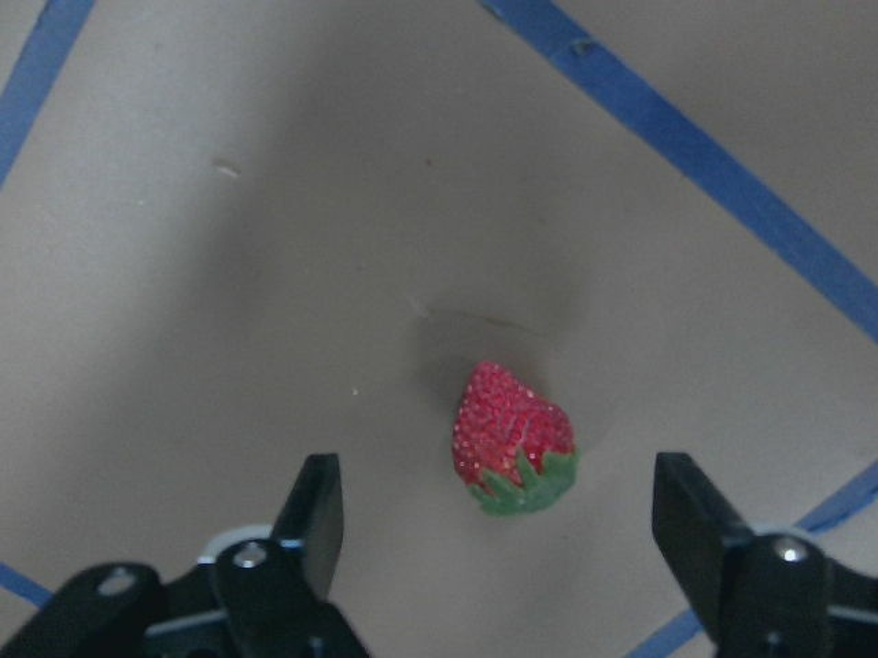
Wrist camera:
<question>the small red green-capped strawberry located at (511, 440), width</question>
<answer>about 34 millimeters</answer>
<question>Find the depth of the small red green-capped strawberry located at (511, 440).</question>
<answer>about 160 millimeters</answer>
